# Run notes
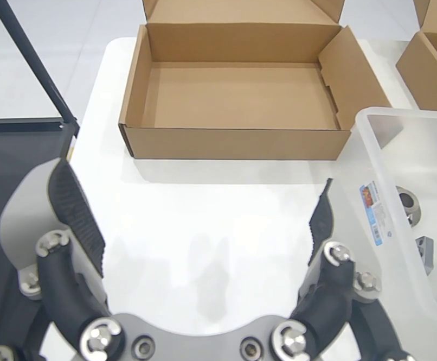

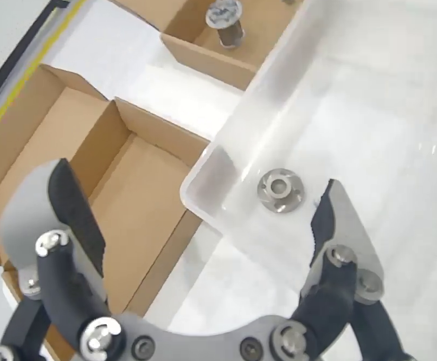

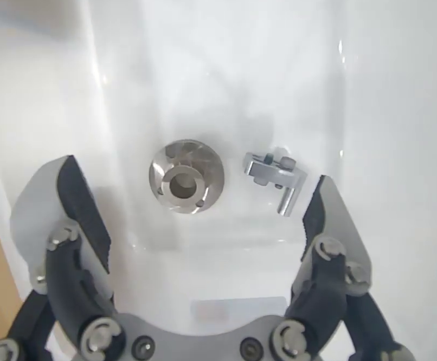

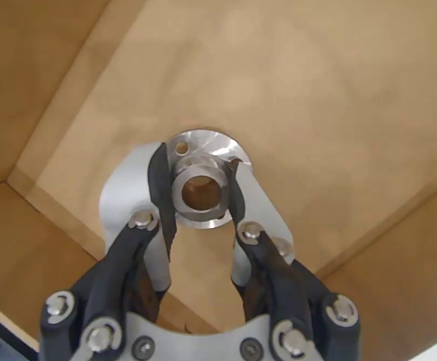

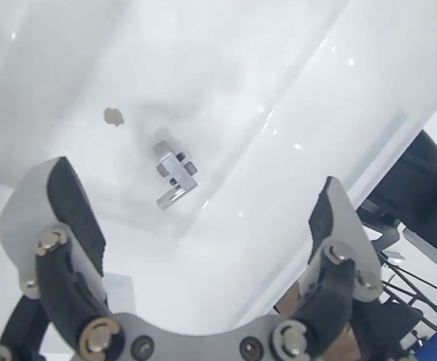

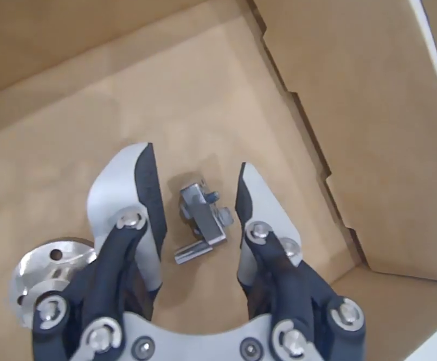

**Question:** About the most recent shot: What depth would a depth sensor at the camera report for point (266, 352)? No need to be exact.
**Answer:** around 0.06 m

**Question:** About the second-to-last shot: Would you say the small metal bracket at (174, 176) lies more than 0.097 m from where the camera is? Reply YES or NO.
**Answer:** YES

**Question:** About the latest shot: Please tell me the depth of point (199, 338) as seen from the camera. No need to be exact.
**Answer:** around 0.06 m

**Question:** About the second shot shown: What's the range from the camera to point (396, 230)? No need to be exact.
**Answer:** around 0.29 m

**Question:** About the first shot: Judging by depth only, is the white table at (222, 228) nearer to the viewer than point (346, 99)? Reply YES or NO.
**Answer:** YES

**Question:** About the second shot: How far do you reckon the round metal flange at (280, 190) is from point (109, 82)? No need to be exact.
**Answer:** around 1.16 m

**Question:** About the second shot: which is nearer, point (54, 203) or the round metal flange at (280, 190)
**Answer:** point (54, 203)

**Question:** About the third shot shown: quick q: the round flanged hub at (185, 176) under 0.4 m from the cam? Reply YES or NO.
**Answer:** YES

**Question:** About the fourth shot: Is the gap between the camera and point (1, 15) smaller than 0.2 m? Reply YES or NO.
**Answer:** YES

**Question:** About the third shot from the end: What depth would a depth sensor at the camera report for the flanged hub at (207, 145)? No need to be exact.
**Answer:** around 0.14 m

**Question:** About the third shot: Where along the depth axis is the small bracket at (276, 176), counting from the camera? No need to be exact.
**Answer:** around 0.18 m

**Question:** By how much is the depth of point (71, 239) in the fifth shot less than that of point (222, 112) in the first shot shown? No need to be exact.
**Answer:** 0.30 m

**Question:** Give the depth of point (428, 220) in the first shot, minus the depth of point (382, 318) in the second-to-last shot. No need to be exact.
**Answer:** 0.25 m

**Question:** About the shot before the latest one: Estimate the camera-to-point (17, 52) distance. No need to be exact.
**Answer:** around 0.12 m

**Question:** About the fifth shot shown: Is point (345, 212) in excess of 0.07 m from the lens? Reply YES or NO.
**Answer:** YES

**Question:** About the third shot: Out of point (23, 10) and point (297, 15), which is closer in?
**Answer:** point (23, 10)

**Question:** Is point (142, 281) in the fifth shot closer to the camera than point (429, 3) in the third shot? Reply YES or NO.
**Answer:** NO

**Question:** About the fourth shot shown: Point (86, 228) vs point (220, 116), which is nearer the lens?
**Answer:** point (220, 116)

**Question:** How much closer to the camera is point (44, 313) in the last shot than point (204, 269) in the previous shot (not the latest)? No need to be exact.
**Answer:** 0.20 m

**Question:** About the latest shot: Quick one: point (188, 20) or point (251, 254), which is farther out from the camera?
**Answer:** point (188, 20)

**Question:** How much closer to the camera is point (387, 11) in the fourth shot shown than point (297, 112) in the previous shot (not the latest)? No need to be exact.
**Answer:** 0.11 m

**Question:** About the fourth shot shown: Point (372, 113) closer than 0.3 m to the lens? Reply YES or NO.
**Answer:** YES

